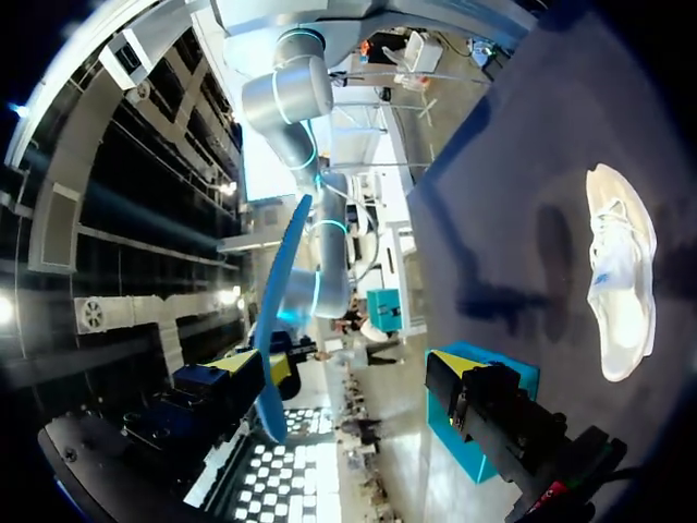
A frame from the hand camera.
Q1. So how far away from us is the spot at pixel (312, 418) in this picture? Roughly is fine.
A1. 582 centimetres.

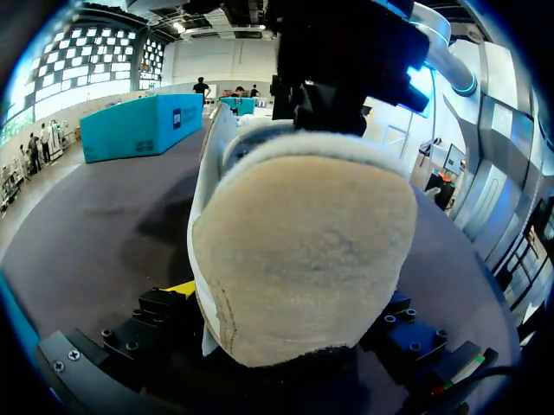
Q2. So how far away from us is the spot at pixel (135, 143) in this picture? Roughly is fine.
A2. 31 centimetres.

